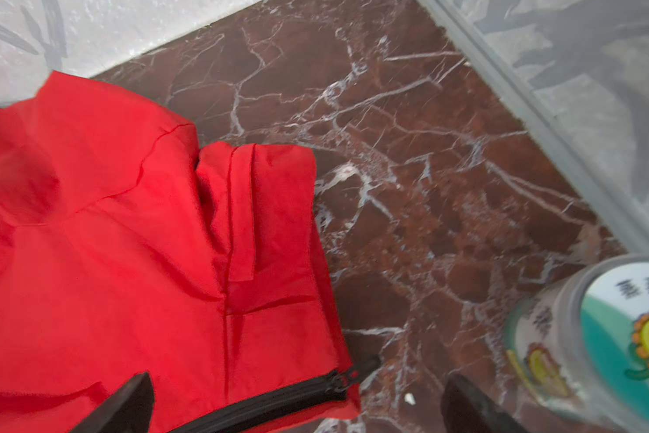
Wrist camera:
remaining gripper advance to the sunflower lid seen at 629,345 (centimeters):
3.8
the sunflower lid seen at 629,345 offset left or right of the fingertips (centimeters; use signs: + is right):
16.4
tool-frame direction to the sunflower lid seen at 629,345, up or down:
down
